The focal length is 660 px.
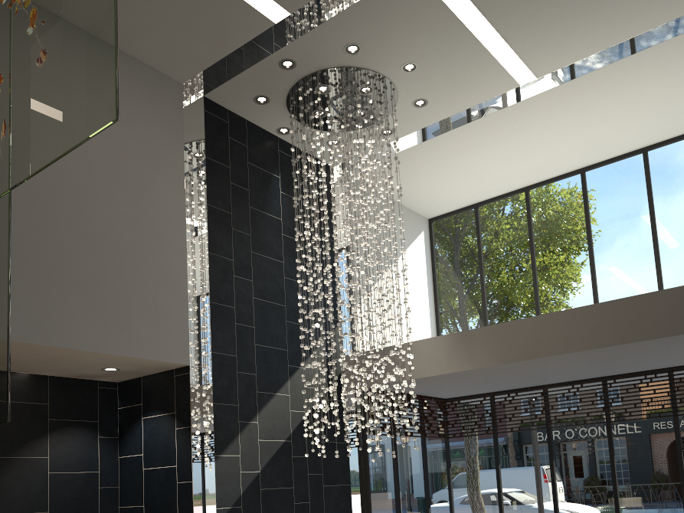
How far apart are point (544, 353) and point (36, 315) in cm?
528

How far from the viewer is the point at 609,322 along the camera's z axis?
7.15 m

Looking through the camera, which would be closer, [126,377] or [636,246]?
[126,377]

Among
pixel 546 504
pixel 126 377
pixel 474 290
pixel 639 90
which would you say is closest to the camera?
pixel 126 377

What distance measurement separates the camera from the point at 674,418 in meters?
8.51

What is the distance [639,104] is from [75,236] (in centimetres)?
681

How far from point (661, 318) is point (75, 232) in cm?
582

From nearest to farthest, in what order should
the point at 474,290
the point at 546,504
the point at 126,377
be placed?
the point at 126,377, the point at 546,504, the point at 474,290

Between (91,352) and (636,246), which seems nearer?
(91,352)

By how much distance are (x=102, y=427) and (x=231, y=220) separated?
2783 millimetres

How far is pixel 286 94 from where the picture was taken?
8148 mm

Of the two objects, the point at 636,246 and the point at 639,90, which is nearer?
the point at 639,90

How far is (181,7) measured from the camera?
22.2 ft

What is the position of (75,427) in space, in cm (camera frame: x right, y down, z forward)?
(-290, 183, 696)

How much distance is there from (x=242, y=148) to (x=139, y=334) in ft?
9.49

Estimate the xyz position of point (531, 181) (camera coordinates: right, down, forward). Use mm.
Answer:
(2897, -1112, 10602)

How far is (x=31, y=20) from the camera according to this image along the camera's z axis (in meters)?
1.75

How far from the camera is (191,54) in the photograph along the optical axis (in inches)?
292

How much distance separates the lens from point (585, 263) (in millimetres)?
9875

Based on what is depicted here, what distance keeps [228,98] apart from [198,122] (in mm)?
514

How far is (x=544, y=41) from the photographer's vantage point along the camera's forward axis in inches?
296

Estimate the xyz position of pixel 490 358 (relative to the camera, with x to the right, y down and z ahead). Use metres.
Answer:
(1.79, 1.22, 7.90)

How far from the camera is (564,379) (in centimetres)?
924
